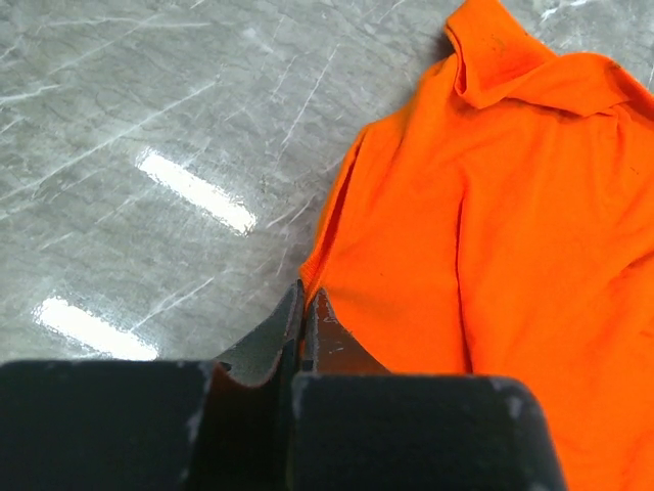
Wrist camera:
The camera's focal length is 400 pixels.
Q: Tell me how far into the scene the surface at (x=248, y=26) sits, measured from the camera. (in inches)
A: Approximately 10.8 inches.
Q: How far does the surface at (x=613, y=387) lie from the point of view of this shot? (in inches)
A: Approximately 12.6 inches.
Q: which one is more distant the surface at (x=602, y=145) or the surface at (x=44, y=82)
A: The surface at (x=602, y=145).
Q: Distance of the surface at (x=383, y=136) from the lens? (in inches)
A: Approximately 10.7 inches.
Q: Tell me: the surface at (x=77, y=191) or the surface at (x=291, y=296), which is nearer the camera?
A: The surface at (x=291, y=296).
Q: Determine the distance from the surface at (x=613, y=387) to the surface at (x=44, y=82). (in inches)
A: Approximately 18.2 inches.
